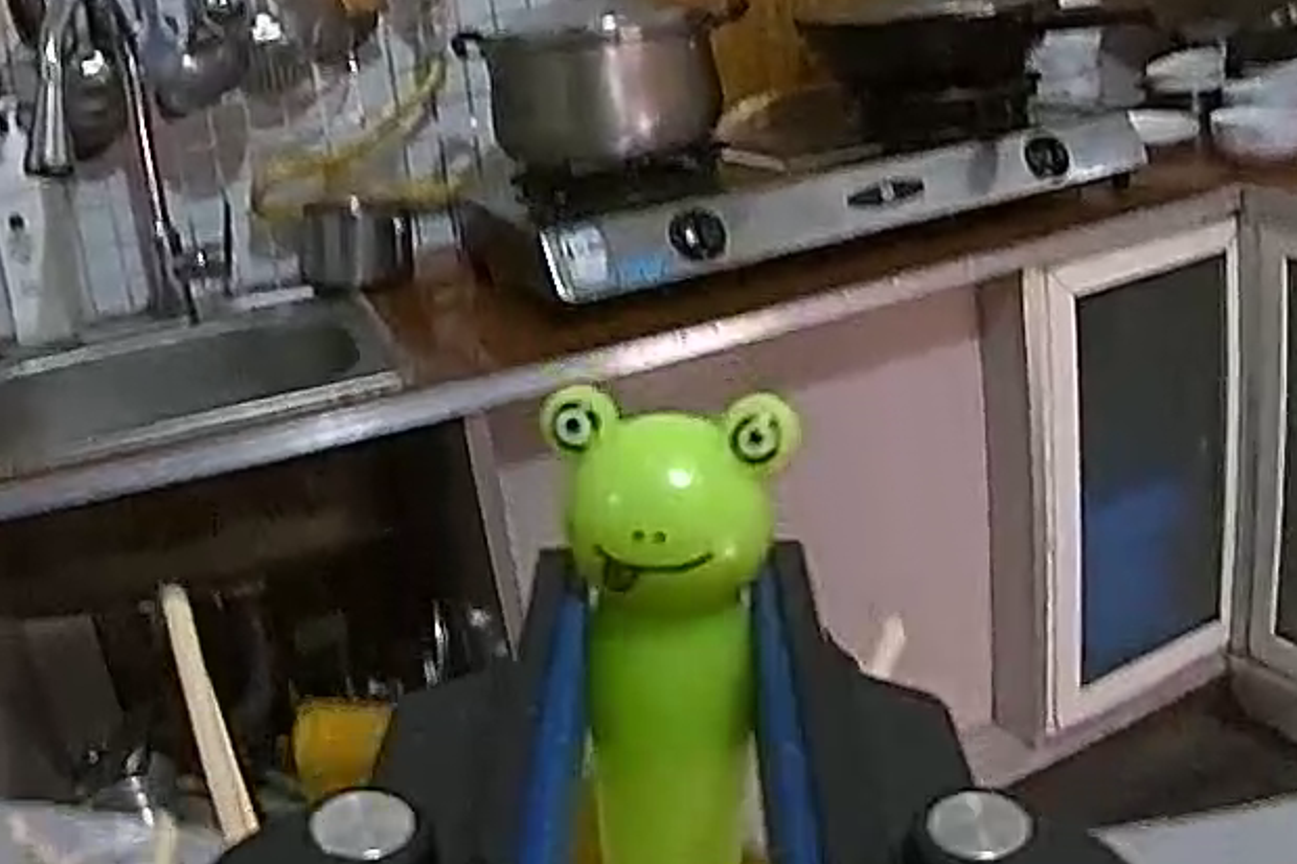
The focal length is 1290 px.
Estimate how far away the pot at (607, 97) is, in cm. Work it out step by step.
Real size: about 24.0 cm
Edges: (487, 101), (716, 73)
Apparent size = sqrt((716 - 487)^2 + (101 - 73)^2) = 231 px
Depth = focal length * real size / apparent size = 1290 * 24.0 / 231 = 134.0 cm
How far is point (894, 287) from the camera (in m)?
1.205
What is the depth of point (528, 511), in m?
1.129
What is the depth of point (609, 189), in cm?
130.4
